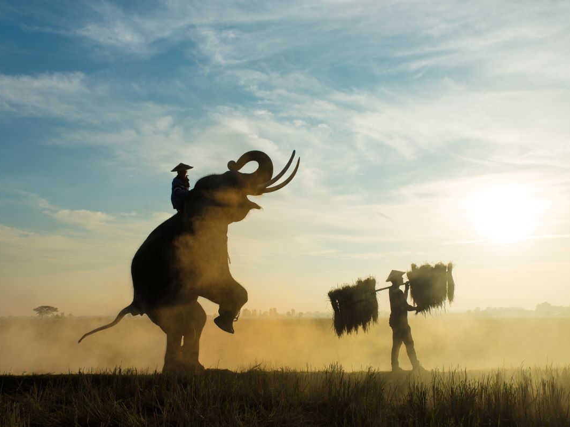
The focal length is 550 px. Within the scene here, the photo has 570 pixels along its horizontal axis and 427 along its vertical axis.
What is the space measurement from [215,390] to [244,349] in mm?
36159

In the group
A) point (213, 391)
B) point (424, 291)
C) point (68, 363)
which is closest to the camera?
point (213, 391)

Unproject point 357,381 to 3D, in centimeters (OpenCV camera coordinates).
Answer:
(90, 210, 679)

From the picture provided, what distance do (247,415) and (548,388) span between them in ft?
13.8

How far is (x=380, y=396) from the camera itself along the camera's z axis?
6257 mm

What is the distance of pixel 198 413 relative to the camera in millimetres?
5444

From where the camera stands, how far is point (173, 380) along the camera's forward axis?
22.7 ft

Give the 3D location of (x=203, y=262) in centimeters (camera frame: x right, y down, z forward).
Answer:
(-126, 75, 844)

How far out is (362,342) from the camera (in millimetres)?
49513

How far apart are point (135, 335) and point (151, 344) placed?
13054 mm

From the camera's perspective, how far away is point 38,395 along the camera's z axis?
21.5 ft

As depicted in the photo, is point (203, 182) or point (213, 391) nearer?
point (213, 391)

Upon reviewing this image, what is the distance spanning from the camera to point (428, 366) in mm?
24783

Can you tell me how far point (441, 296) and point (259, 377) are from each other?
24.3 feet

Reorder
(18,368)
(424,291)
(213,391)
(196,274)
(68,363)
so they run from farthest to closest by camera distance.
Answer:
(68,363) > (18,368) > (424,291) > (196,274) > (213,391)

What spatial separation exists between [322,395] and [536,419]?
2376mm

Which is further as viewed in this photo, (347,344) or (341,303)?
(347,344)

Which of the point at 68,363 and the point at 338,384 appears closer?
the point at 338,384

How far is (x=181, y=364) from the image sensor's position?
8.35 meters

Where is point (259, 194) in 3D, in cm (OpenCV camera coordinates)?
(-42, -30, 894)

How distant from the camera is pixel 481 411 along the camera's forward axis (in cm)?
607

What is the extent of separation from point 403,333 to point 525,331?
61.3m

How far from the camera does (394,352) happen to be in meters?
12.6
